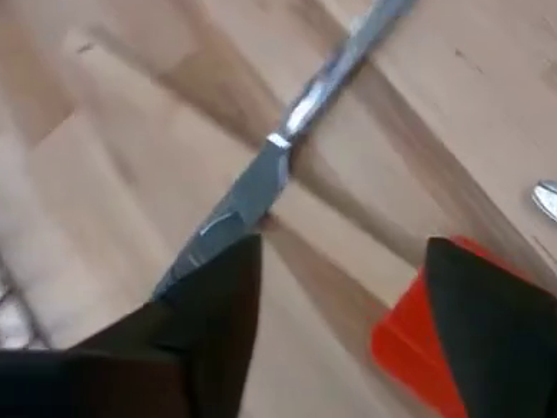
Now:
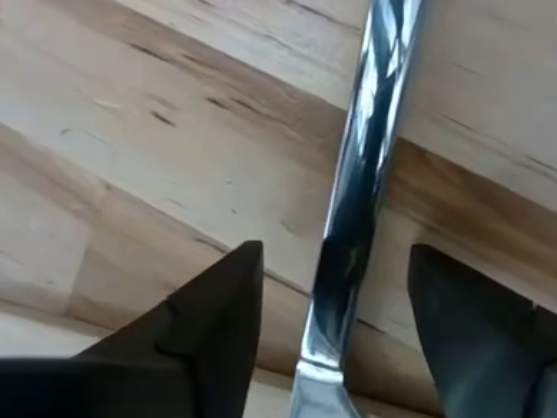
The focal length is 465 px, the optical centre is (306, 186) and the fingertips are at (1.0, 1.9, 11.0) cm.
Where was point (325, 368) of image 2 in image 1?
[283, 138]
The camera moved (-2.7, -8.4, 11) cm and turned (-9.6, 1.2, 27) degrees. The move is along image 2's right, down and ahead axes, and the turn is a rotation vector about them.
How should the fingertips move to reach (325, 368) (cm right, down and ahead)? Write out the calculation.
Match in image 1: (283, 138)
Lens distortion: small
Without the rotation = (283, 138) rotated by (9.6, -1.2, -27) degrees = (234, 79)
Parallax in y = 79 - 368 = -289 px
Pixels from centre = 79 - 186 = -107 px
Depth = (focal length * move down - pixels from centre * move ahead) / parallax = (465 * (-8.4) - (-107) * 11) / (-289) = (-3906 - (-1177)) / (-289) = -2729 / (-289) = 9.4 cm
Right of the camera = (x - centre x) * depth / focal length = (325 - 306) * 9.4 / 465 = 0.4 cm
Down from the camera = (y - centre y) * depth / focal length = (368 - 186) * 9.4 / 465 = 3.7 cm
Offset = (right, down, depth) - fingertips = (0.4, 3.7, 9.4) - (1.0, 1.9, 11.0) = (-0.6, 1.8, -1.6) cm
Between the fingers? maybe
